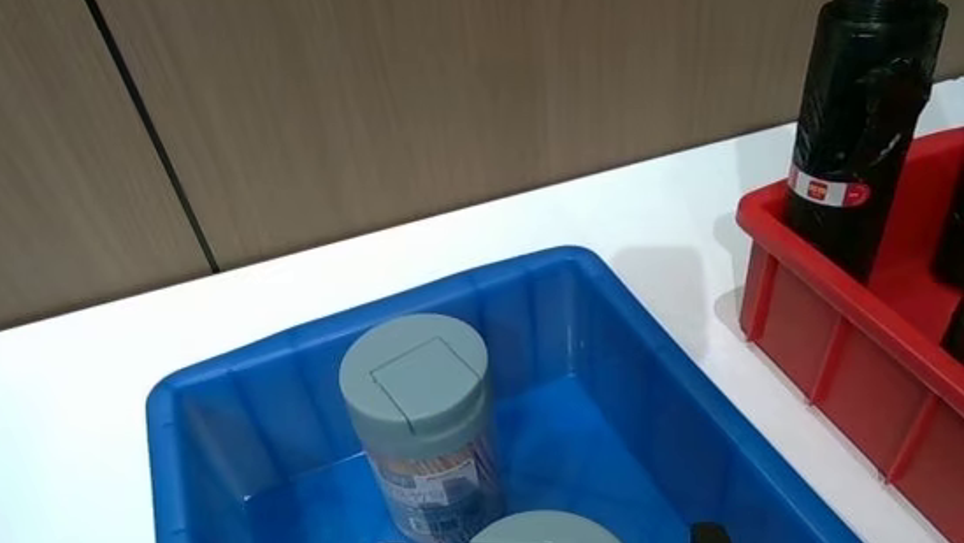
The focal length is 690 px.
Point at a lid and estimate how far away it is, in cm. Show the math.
Location: (415, 373)
Edge pixels: (341, 387), (484, 370)
Span in the image = √((484 − 341)² + (387 − 370)²) = 144 px
Actual span ≈ 4.6 cm
Distance = focal length × actual span / span in the image = 690 × 4.6 / 144 = 22.0 cm
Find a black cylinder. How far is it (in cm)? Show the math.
Location: (878, 32)
Edge pixels: (801, 106), (912, 130)
Span in the image = √((912 − 801)² + (130 − 106)²) = 114 px
Actual span ≈ 4.0 cm
Distance = focal length × actual span / span in the image = 690 × 4.0 / 114 = 24.2 cm
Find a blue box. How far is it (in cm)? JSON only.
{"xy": [620, 436], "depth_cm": 30.0}
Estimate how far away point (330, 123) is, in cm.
38.5
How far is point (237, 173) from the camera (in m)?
0.382
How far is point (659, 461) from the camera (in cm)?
27.0
